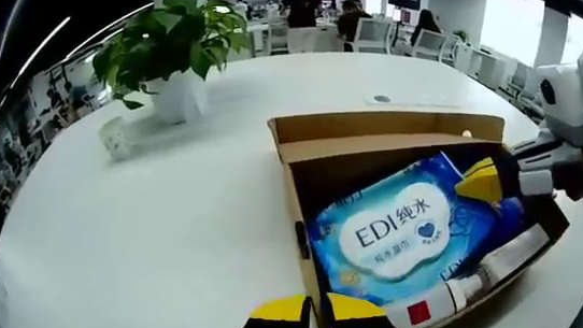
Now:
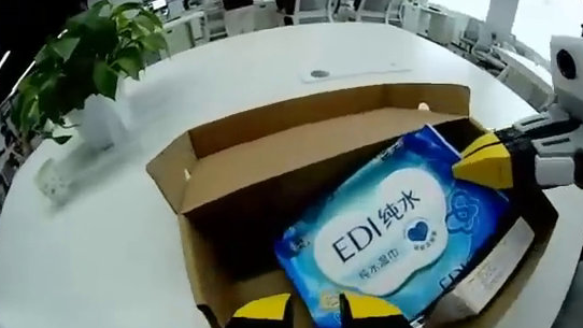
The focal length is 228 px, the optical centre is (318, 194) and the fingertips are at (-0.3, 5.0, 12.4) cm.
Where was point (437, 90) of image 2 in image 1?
[478, 120]
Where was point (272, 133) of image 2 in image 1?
[336, 137]
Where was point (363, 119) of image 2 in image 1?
[410, 136]
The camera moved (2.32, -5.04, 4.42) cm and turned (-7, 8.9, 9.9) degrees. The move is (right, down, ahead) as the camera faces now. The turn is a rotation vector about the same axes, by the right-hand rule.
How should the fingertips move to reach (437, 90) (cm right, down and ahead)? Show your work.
In image 1: (478, 120)
Lens distortion: too large to triangulate
Depth ≈ 24.0 cm
Right of the camera ≈ 15.2 cm
Down from the camera ≈ -13.3 cm
Offset = (right, down, depth) − fingertips = (15.2, -13.3, 24.0) − (-0.3, 5.0, 12.4) = (15.5, -18.3, 11.6) cm
Between the fingers? no
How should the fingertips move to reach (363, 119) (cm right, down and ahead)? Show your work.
In image 1: (410, 136)
Lens distortion: too large to triangulate
Depth ≈ 26.3 cm
Right of the camera ≈ 5.4 cm
Down from the camera ≈ -9.1 cm
Offset = (right, down, depth) − fingertips = (5.4, -9.1, 26.3) − (-0.3, 5.0, 12.4) = (5.7, -14.1, 13.9) cm
Between the fingers? no
